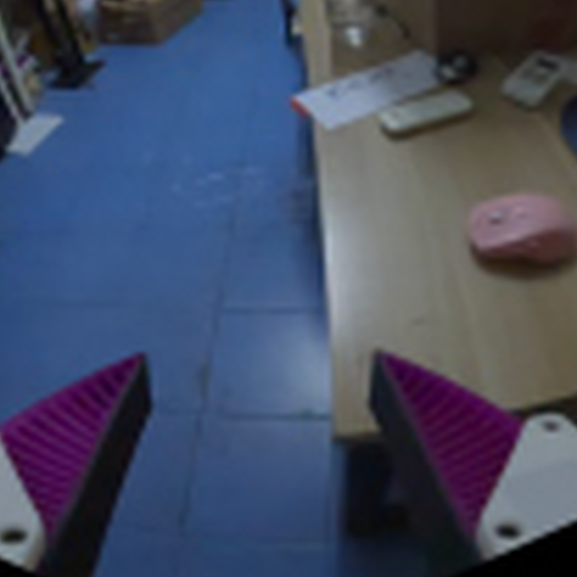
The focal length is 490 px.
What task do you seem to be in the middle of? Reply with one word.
Grasping
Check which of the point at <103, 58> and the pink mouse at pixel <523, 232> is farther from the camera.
The point at <103, 58>.
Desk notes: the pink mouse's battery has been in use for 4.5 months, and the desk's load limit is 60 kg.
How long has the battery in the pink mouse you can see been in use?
It has been in use for 4.5 months.
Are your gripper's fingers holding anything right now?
No, the gripper is open and empty.
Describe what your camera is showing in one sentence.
An open gripper with purple ribbed pads is in front of a light wooden desk holding a pink computer mouse and a few other items, beside a blue tiled floor.
